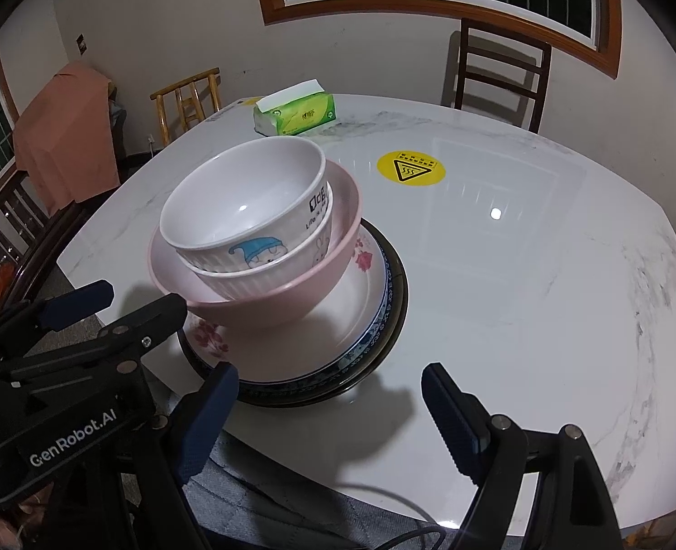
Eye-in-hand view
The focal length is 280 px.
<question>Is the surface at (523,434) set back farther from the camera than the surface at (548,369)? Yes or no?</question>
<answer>no</answer>
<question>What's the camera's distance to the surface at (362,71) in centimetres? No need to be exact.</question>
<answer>roughly 97 centimeters</answer>
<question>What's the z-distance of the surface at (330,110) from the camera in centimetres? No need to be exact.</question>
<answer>roughly 47 centimeters</answer>
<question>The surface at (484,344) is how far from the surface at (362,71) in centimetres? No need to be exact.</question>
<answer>roughly 121 centimeters</answer>
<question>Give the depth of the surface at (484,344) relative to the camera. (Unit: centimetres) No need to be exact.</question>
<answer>roughly 21 centimeters</answer>
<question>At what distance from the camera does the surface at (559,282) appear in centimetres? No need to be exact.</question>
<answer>roughly 23 centimeters</answer>
